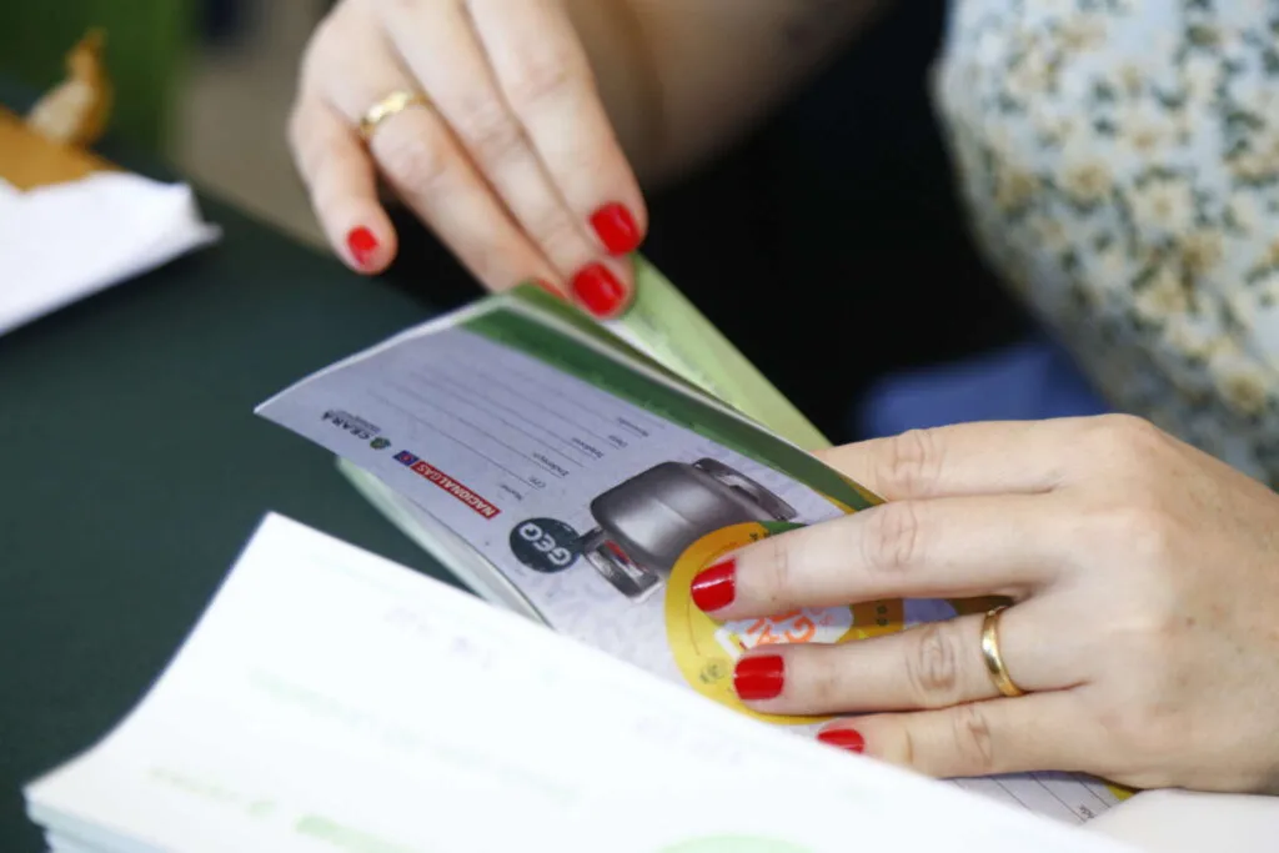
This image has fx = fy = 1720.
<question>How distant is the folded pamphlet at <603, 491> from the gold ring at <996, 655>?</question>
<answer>approximately 91 millimeters</answer>
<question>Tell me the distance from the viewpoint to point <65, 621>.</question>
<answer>approximately 391 millimeters</answer>
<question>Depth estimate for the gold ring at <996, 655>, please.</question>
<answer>approximately 361 millimeters</answer>
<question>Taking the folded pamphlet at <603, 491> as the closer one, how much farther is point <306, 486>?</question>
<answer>approximately 57 millimeters</answer>
